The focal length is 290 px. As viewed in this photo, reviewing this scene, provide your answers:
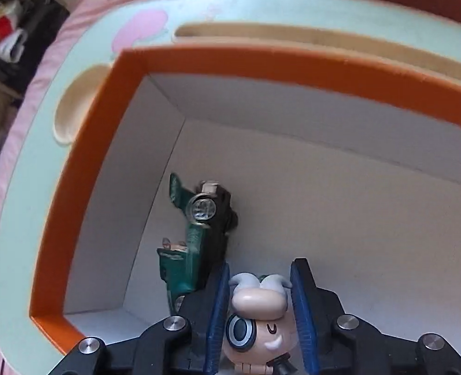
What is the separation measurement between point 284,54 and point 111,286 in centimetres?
14.4

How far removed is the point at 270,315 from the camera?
0.306 ft

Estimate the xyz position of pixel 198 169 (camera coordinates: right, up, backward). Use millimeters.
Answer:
(-18, 10, -158)

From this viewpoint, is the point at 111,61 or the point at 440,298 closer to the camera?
the point at 440,298

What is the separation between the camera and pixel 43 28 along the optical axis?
1.048 metres

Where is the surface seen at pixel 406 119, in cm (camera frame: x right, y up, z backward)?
(6.5, 2.6, -9.0)

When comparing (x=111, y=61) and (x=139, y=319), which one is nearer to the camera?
(x=139, y=319)

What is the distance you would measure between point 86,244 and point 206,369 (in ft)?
0.311

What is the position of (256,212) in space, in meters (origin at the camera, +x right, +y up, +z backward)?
(0.013, -0.012, -0.140)

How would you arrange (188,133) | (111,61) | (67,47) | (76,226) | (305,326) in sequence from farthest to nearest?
(67,47), (111,61), (188,133), (76,226), (305,326)

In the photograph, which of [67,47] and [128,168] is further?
[67,47]

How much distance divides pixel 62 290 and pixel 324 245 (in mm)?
129

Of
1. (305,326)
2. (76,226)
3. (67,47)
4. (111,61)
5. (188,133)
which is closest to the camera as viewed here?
(305,326)

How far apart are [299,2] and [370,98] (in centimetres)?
13.2

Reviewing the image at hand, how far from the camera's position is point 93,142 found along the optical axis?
123 mm

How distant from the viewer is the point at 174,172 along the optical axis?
6.46 inches

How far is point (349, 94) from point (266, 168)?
0.061 meters

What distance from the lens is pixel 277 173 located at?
141 mm

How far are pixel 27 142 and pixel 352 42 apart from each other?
0.981 ft

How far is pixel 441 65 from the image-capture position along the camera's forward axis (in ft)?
0.413

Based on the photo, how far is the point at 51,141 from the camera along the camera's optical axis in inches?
8.67

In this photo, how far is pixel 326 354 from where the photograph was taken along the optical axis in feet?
0.192

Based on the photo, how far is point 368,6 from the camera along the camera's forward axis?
154mm
